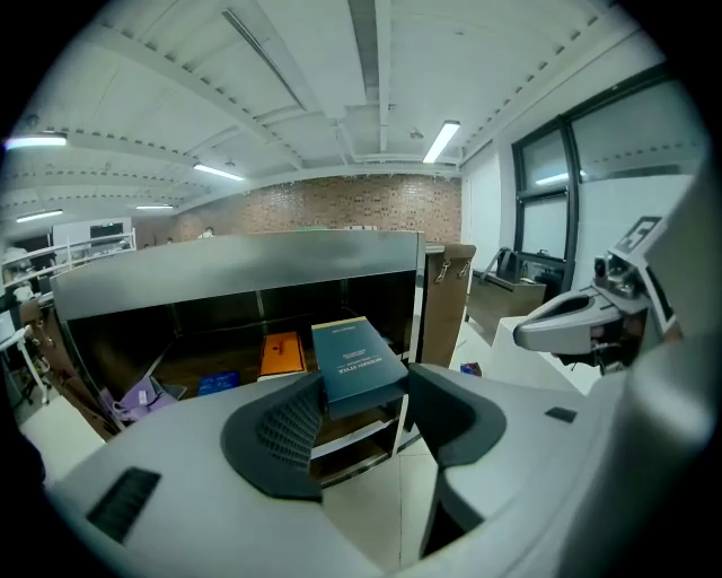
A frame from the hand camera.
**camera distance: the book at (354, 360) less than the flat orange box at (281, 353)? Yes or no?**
yes

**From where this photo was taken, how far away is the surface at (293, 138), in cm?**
It's roughly 221.5 centimetres from the lens.

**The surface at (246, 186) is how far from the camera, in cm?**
It's roughly 326.9 centimetres from the lens.

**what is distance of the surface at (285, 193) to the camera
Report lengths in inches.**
Looks like 132.2 inches.

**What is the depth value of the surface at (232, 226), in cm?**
It's 351.1 centimetres away.

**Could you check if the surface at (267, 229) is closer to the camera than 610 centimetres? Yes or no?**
yes

